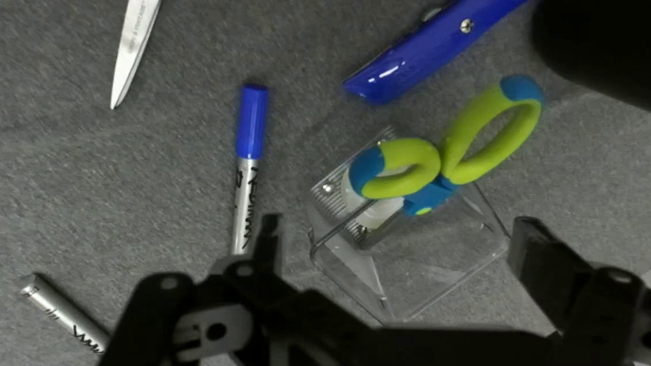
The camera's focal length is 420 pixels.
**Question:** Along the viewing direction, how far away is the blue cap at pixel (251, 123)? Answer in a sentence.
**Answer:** The depth of the blue cap at pixel (251, 123) is 10.2 inches.

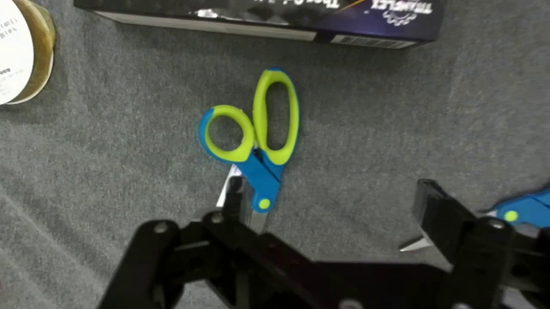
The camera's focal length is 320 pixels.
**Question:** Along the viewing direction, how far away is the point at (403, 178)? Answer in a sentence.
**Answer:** The depth of the point at (403, 178) is 11.0 inches.

